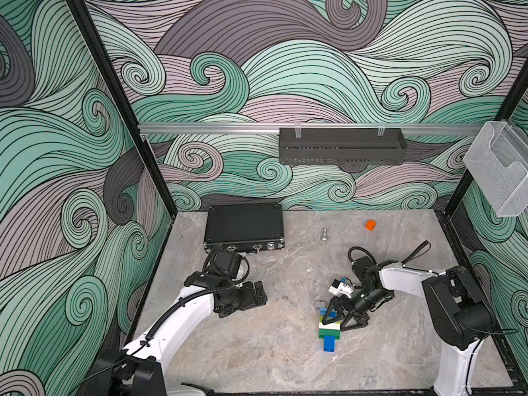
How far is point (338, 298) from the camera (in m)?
0.84
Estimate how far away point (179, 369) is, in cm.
83.4
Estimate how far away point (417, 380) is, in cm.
81.6
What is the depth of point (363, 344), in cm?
87.8
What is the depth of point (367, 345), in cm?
87.7
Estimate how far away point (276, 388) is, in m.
0.80
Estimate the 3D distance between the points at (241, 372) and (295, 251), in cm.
45.9
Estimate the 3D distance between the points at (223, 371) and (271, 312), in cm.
22.4
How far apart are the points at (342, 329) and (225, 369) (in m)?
0.36
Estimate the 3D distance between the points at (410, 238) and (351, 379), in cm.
59.7
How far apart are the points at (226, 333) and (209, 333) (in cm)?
5.3
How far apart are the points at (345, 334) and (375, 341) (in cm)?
9.4
